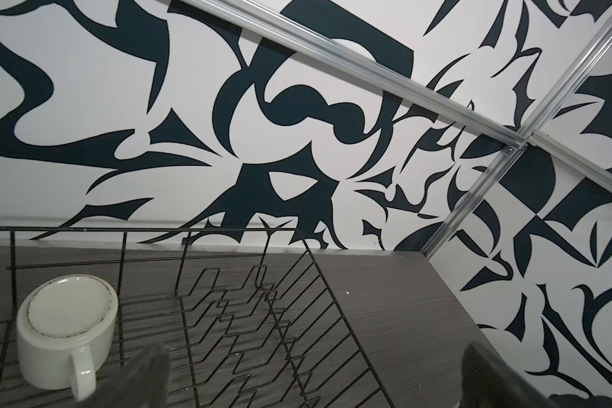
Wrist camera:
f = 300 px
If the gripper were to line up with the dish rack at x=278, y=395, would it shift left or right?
left

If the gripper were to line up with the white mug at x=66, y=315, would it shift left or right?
left

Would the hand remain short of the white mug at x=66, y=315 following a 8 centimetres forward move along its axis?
yes

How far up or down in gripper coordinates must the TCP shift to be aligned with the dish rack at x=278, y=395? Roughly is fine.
37 centimetres down

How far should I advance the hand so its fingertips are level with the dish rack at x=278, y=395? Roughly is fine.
approx. 21 centimetres

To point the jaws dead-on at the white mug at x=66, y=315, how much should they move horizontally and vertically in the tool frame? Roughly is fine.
25 centimetres to the left / 15 centimetres down

